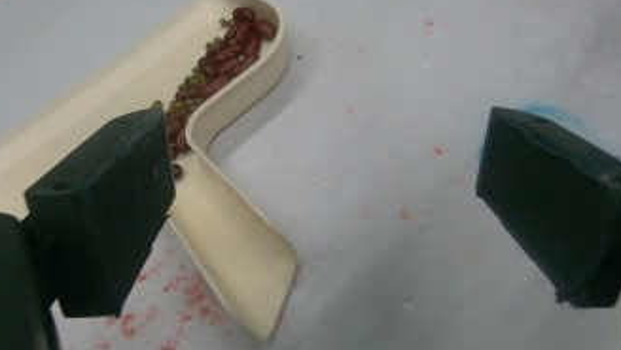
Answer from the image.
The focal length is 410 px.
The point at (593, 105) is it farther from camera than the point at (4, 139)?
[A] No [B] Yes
A
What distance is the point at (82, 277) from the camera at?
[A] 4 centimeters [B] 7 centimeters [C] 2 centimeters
B
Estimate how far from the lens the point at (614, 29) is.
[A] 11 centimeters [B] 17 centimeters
B
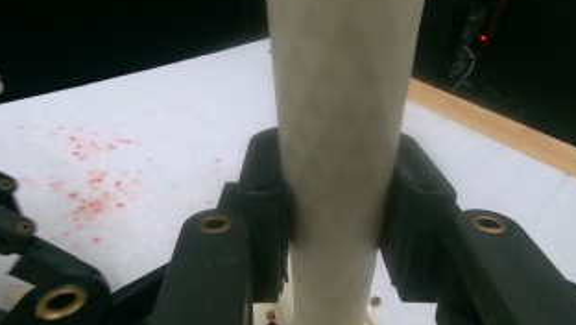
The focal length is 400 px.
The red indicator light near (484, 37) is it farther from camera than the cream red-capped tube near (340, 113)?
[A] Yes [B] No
A
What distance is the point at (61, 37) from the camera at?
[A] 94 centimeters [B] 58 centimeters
A
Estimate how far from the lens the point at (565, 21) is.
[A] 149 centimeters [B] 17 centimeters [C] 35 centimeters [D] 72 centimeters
A
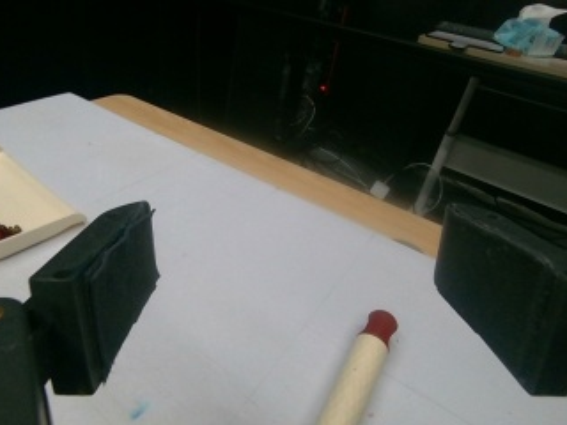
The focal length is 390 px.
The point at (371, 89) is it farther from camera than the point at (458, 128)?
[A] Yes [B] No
A
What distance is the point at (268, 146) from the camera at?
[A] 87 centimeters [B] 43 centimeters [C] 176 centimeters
C
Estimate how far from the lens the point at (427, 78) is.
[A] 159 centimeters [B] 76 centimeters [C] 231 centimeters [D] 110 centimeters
A
